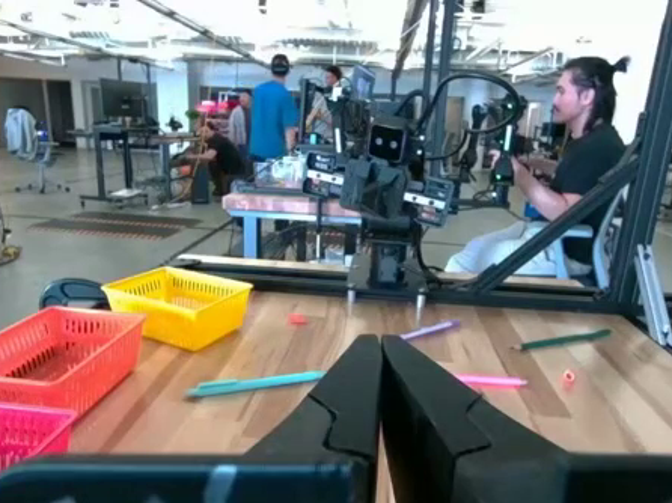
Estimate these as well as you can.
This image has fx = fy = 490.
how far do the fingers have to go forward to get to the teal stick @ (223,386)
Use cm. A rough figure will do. 32
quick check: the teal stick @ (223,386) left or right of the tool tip left
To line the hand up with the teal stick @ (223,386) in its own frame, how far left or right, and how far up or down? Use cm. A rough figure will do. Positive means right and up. -13, -21
